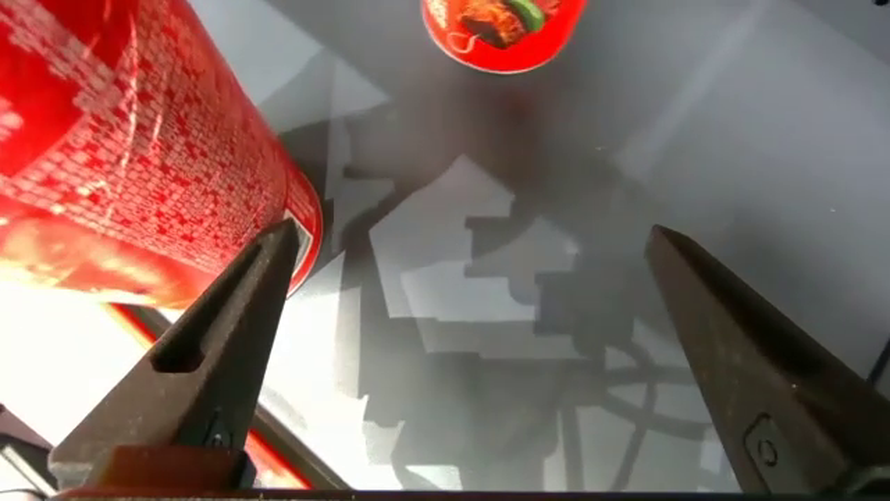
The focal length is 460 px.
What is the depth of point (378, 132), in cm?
20.6
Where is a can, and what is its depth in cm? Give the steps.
Location: (502, 35)
Endpoints: (431, 36), (569, 36)
Span in pixels = 569 - 431 = 138 px
Real span: about 6.1 cm
Depth = focal length * real span / span in pixels = 460 * 6.1 / 138 = 20.3 cm
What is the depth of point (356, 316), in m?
0.18
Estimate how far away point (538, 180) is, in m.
0.20
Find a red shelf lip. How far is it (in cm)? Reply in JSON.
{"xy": [264, 454], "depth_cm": 16.8}
